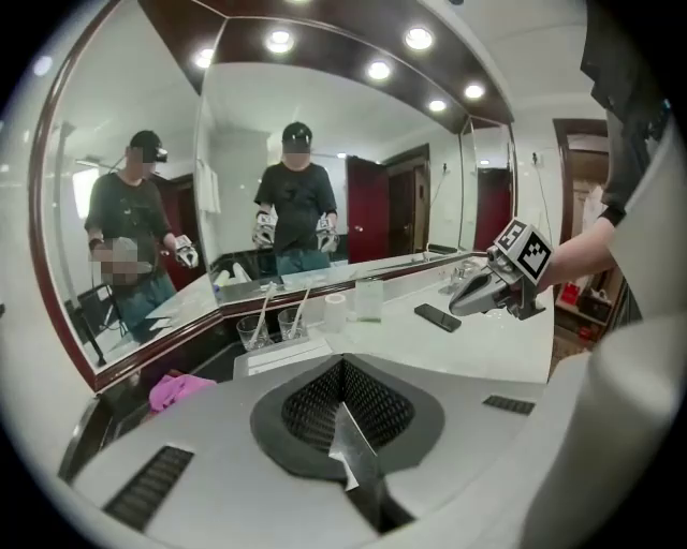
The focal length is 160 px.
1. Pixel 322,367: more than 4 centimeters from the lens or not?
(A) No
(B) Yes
B
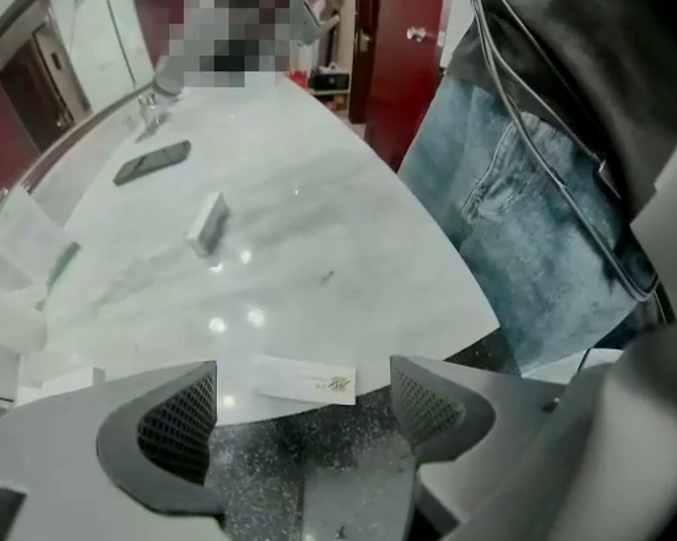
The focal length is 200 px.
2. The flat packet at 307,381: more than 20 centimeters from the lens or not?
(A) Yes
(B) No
B
